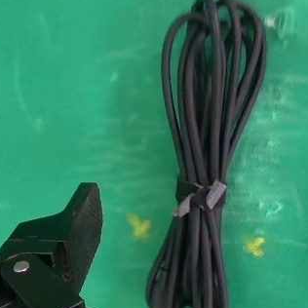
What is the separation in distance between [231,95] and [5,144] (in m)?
0.128

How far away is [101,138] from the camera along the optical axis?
0.234m

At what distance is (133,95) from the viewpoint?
0.742 feet

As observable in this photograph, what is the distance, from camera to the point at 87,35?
226 millimetres

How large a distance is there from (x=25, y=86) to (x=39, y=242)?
13.4 cm

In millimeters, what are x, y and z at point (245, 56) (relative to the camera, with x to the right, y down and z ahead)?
(45, -48, 206)

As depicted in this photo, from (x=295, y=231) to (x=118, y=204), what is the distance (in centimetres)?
9.8

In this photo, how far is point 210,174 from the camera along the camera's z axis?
0.199 m

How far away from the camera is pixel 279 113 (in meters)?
0.212

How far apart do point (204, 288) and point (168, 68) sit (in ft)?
0.359

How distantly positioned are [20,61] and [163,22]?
0.079 meters

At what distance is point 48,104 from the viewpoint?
0.237 metres

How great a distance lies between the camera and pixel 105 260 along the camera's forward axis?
9.64 inches

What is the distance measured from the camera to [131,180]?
23.4 cm

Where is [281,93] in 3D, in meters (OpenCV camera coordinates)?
(0.065, -0.031, 0.210)

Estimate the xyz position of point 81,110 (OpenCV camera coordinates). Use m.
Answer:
(-0.037, -0.023, 0.233)

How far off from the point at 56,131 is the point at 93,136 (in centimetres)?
2.1

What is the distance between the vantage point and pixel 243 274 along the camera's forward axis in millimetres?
230
